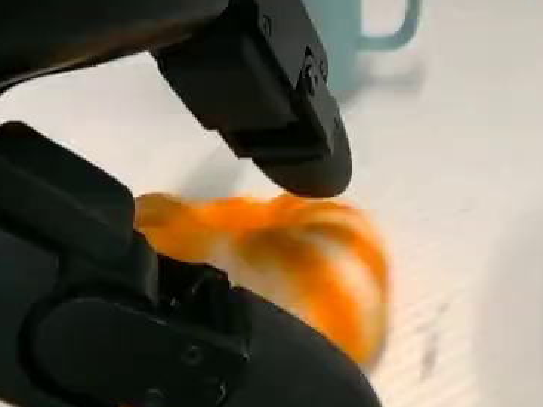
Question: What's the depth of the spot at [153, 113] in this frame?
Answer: 12.7 inches.

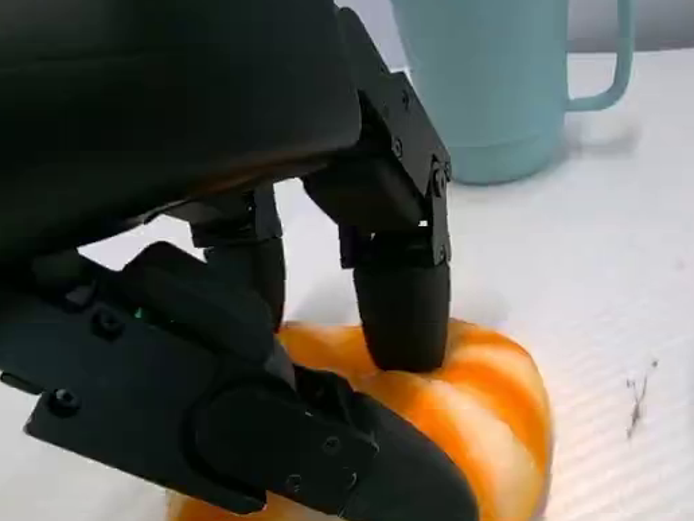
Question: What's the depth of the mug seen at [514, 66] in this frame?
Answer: 9.2 inches.

